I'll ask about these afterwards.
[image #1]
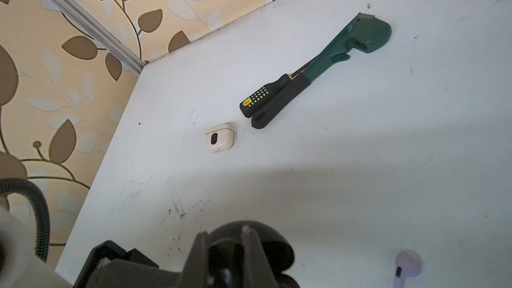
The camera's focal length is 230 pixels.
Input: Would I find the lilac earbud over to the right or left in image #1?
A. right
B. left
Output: A. right
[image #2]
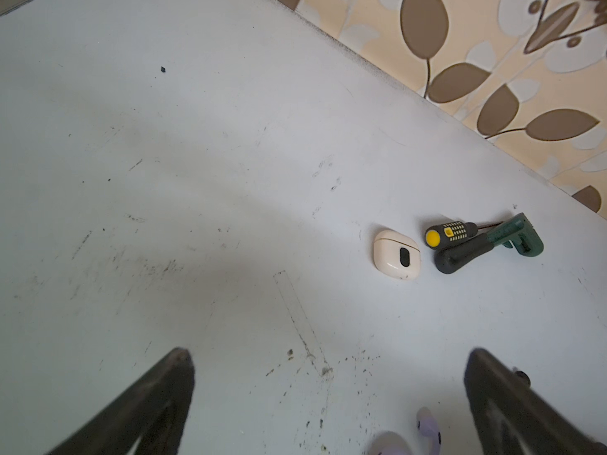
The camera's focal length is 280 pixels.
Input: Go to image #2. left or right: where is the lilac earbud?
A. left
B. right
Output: B. right
